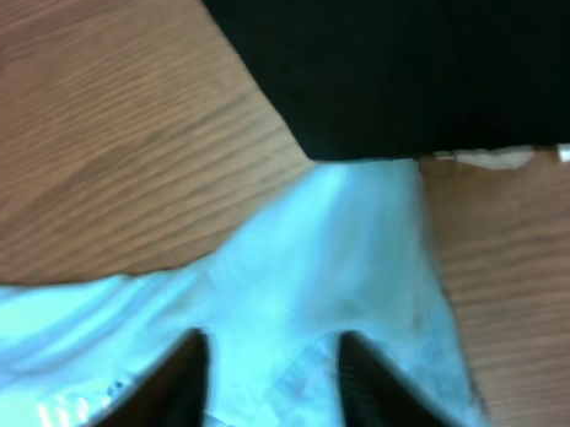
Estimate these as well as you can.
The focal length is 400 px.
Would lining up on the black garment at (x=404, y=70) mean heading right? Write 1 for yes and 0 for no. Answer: 1
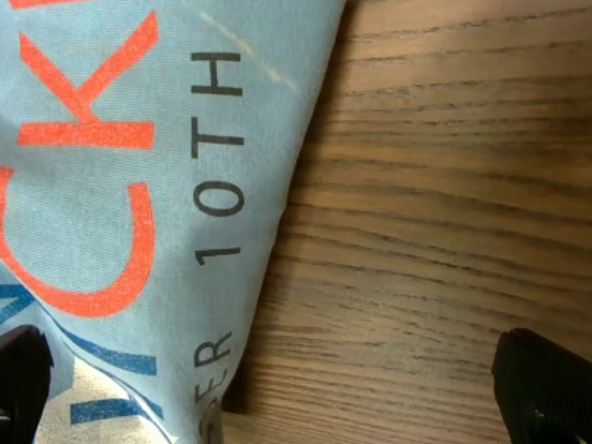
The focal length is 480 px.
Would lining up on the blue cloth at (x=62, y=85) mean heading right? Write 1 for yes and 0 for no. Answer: 0
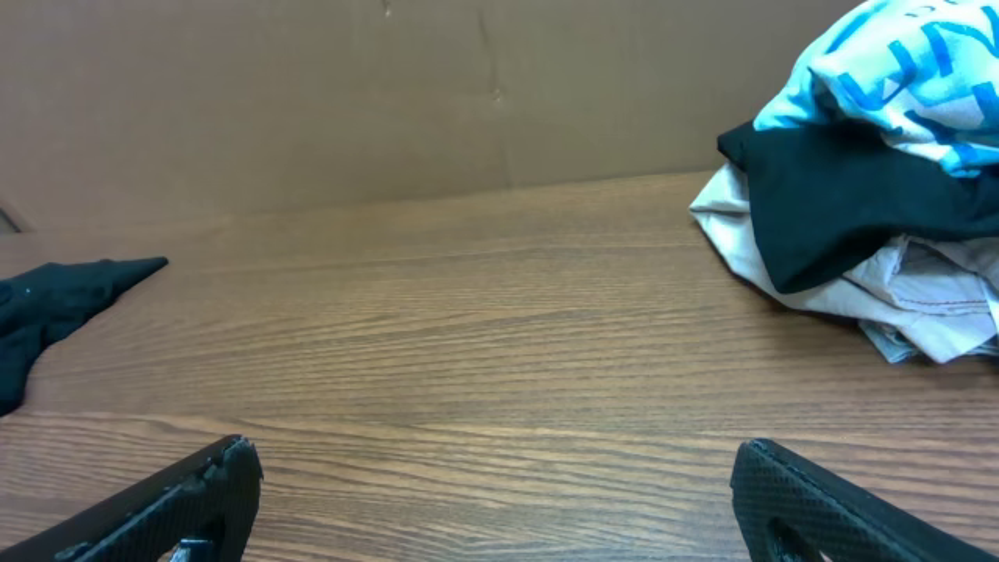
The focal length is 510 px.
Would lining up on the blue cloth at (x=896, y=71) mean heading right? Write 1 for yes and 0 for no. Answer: 1
